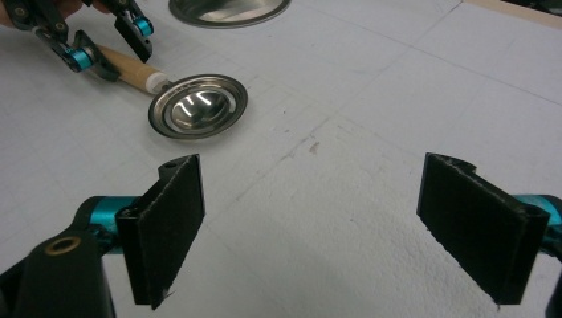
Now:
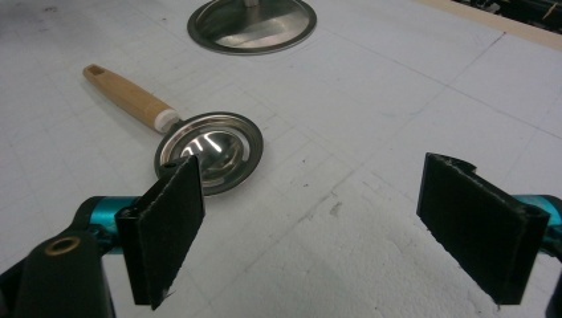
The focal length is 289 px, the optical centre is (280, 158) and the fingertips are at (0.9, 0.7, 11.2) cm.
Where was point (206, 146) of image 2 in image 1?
[196, 101]
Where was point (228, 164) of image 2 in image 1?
[217, 115]
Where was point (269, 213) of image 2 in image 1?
[256, 154]
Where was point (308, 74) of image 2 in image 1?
[285, 42]
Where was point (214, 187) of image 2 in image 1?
[205, 134]
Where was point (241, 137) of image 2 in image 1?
[228, 94]
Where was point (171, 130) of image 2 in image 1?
[162, 91]
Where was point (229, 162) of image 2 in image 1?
[218, 113]
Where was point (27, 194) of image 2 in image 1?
[29, 153]
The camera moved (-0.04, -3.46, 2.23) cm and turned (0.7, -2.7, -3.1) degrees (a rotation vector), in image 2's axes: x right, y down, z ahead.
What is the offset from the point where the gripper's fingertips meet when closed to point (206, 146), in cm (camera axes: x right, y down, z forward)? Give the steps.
Match in image 1: (196, 101)
Lens distortion: small
With the camera's turn undone = (196, 101) rotated by (-0.7, 2.7, 3.1) degrees = (214, 101)
Parallax in y = 101 − 146 = -45 px
Pixels from centre = 101 − 158 = -57 px
Depth = (focal length × move down − pixels from centre × move ahead) ÷ parallax = (289 × (-3.46) − (-57) × 2.23) ÷ (-45) = (-999.94 − (-127.11)) ÷ (-45) = -872.83 ÷ (-45) = 19.4 cm
Right of the camera = (x − centre x) × depth ÷ focal length = (206 − 280) × 19.4 ÷ 289 = -5.0 cm
Down from the camera = (y − centre y) × depth ÷ focal length = (146 − 158) × 19.4 ÷ 289 = -0.8 cm
Offset = (right, down, depth) − fingertips = (-5.0, -0.8, 19.4) − (0.9, 0.7, 11.2) = (-5.9, -1.5, 8.2) cm
Would closing now pinch that exact spot? no
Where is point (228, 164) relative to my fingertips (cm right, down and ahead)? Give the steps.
Match in image 1: (217, 115)
Lens distortion: small
With the camera's turn undone = (217, 115) rotated by (-0.7, 2.7, 3.1) degrees = (234, 116)
Parallax in y = 116 − 164 = -48 px
Pixels from centre = 116 − 158 = -42 px
Depth = (focal length × move down − pixels from centre × move ahead) ÷ parallax = (289 × (-3.46) − (-42) × 2.23) ÷ (-48) = (-999.94 − (-93.66)) ÷ (-48) = -906.28 ÷ (-48) = 18.9 cm
Right of the camera = (x − centre x) × depth ÷ focal length = (228 − 280) × 18.9 ÷ 289 = -3.4 cm
Down from the camera = (y − centre y) × depth ÷ focal length = (164 − 158) × 18.9 ÷ 289 = 0.4 cm
Offset = (right, down, depth) − fingertips = (-3.4, 0.4, 18.9) − (0.9, 0.7, 11.2) = (-4.3, -0.3, 7.7) cm
Would closing now pinch that exact spot? no
